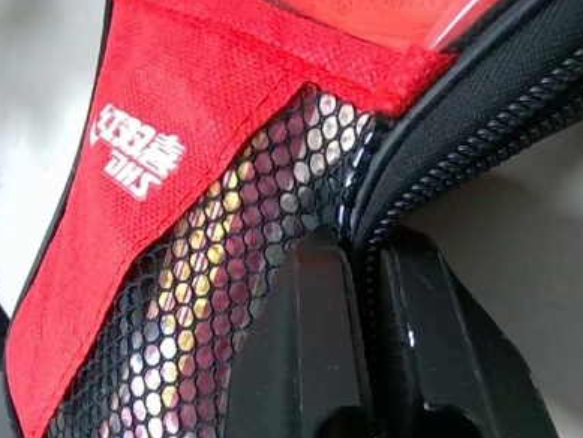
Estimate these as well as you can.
### Can you tell how far the spot at 532,125 is from the camera?
About 7.1 cm

### Can you tell how far the spot at 552,123 is from the camera?
About 7.1 cm

### Can you tell how far the spot at 429,92 is from the camera?
About 7.6 cm

### Can you tell how far the spot at 357,110 is from the camera?
About 8.8 cm

